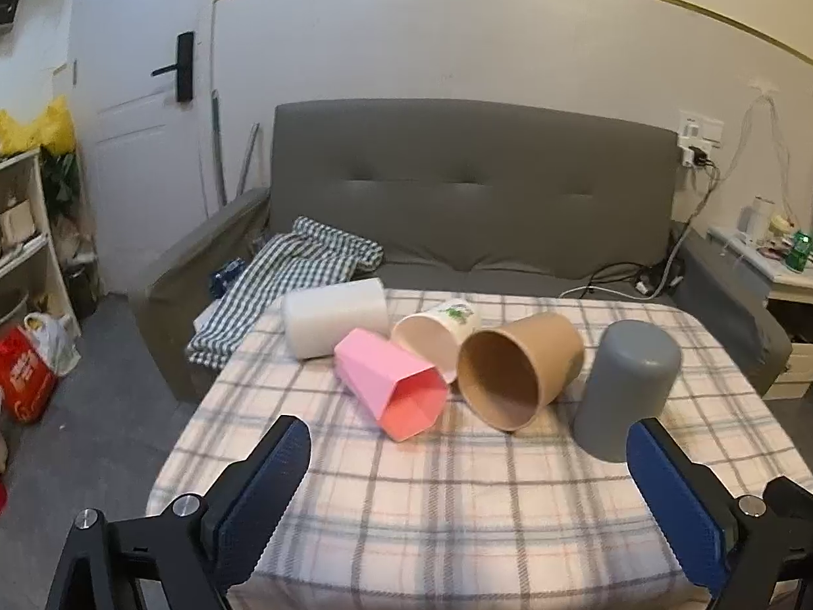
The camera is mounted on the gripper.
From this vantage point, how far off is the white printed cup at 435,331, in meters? 0.359 meters.
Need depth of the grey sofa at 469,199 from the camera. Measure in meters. 1.041 meters.
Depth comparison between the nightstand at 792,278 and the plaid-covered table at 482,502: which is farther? The nightstand.
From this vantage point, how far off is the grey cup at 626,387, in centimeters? 27.2 centimeters.
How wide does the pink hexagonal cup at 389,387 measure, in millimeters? 56 millimeters.
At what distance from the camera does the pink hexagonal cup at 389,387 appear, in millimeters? 287 millimeters.
